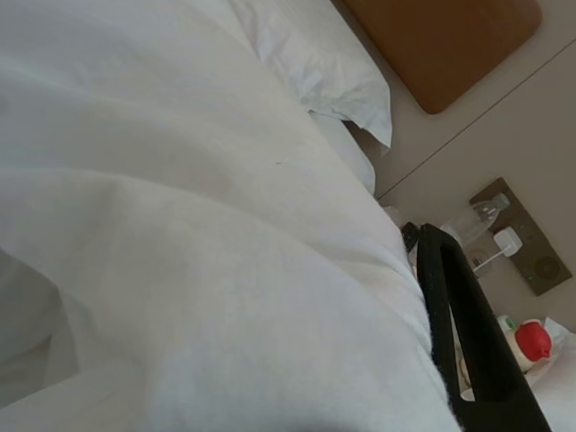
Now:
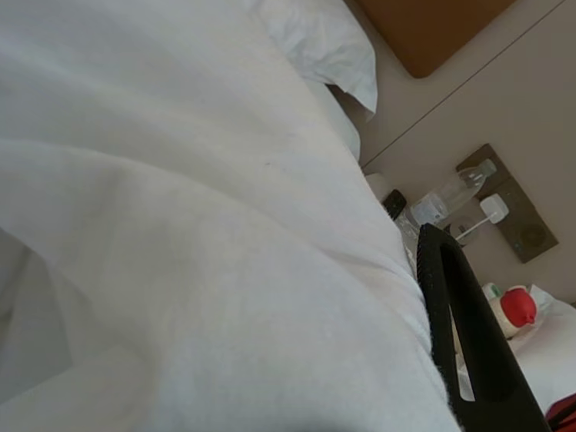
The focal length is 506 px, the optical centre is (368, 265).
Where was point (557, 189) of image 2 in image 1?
[571, 223]
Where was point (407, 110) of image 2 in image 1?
[421, 145]
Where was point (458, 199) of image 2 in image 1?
[472, 232]
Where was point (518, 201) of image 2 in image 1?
[531, 234]
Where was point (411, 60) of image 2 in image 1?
[424, 97]
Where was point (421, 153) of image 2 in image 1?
[434, 186]
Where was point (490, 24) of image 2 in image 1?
[502, 63]
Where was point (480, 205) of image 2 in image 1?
[493, 238]
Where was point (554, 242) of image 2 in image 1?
[567, 275]
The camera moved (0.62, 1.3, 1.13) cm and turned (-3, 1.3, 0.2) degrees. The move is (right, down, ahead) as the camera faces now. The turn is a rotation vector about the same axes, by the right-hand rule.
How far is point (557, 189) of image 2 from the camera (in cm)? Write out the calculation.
Match in image 1: (571, 223)
Lens distortion: small
With the camera's turn undone = (571, 223) rotated by (3, -1.3, -0.2) degrees = (559, 196)
Parallax in y = 196 - 189 = 7 px, too small to triangulate
Estimated depth ≈ 103.6 cm
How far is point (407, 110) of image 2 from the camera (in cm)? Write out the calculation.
Match in image 1: (421, 145)
Lens distortion: small
With the camera's turn undone = (421, 145) rotated by (3, -1.3, -0.2) degrees = (410, 117)
Parallax in y = 117 - 110 = 7 px, too small to triangulate
Estimated depth ≈ 115.0 cm
